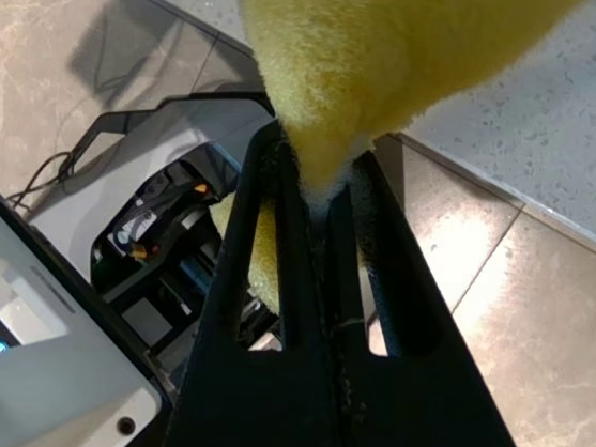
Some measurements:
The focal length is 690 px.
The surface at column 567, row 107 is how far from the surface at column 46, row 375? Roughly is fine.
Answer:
The segment joining the surface at column 46, row 375 and the surface at column 567, row 107 has a length of 28 centimeters.
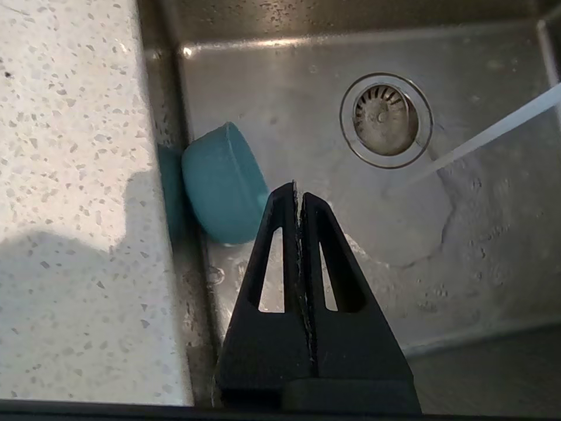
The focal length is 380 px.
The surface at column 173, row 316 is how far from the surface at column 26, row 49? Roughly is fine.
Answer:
The segment joining the surface at column 26, row 49 and the surface at column 173, row 316 has a length of 15 centimeters.
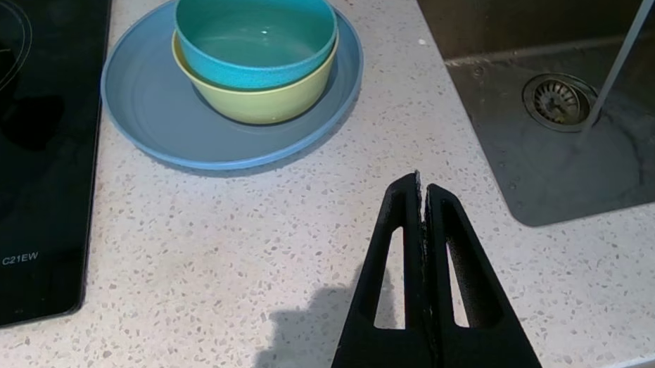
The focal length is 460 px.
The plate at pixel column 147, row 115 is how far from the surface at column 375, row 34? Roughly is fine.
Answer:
The segment joining the surface at column 375, row 34 and the plate at pixel column 147, row 115 has a length of 21 centimeters.
